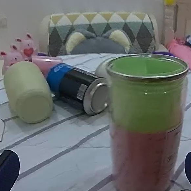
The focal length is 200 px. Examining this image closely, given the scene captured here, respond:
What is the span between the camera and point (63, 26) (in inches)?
46.65

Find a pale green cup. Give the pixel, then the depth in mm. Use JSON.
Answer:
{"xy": [29, 91], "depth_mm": 285}

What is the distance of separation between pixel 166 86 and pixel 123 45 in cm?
100.5

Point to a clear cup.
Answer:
(146, 127)

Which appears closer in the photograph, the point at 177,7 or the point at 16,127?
the point at 16,127

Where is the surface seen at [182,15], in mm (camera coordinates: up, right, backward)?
(562, 609, -1246)

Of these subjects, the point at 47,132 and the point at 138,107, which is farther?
the point at 47,132

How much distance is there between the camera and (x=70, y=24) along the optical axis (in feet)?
3.893

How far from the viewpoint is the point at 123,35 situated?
1.101m

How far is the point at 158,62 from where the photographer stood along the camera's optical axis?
0.559 ft

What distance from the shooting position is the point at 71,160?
0.773 ft

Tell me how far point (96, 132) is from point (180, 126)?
5.85 inches

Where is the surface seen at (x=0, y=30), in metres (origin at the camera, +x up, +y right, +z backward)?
(0.493, -0.734, -1.368)

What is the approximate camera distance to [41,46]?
4.000 ft

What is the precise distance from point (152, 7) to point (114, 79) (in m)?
1.321

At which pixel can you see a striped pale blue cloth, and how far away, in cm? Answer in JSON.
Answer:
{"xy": [73, 140], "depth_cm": 27.0}

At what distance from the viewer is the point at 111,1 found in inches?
49.64

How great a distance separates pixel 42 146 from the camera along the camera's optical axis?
0.257 m

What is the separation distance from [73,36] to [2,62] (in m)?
0.666

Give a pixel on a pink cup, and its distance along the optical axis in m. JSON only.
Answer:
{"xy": [45, 62], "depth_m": 0.414}

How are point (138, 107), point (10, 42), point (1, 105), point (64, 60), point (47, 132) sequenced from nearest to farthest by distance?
point (138, 107) → point (47, 132) → point (1, 105) → point (64, 60) → point (10, 42)

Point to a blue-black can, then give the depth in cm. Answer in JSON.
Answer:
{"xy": [79, 90], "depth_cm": 31.1}
